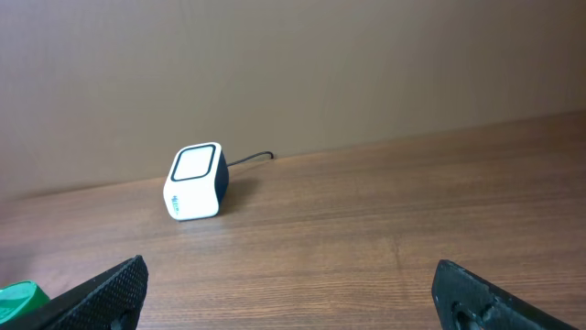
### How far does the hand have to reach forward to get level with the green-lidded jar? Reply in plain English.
Around 5.2 inches to go.

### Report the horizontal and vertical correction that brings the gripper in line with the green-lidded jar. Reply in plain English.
The offset is 10.1 inches to the left and 6.4 inches down.

